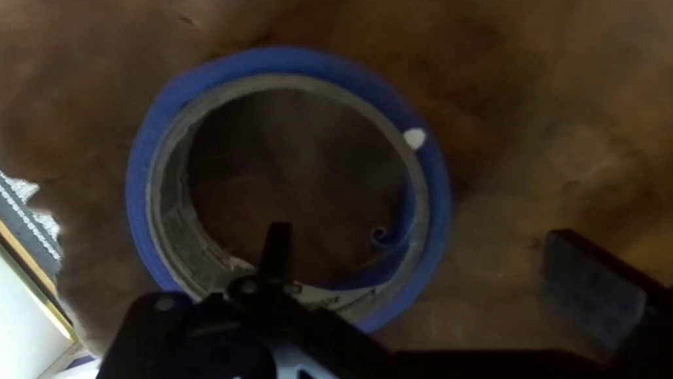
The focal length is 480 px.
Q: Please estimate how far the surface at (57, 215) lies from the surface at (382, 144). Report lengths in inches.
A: About 4.5 in
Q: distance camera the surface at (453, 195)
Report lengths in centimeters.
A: About 16.7 cm
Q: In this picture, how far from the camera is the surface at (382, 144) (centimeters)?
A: About 16.1 cm
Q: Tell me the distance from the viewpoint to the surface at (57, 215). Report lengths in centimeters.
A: About 16.4 cm
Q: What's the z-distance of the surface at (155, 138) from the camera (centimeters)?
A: About 14.9 cm
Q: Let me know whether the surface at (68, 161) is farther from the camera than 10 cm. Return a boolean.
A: True
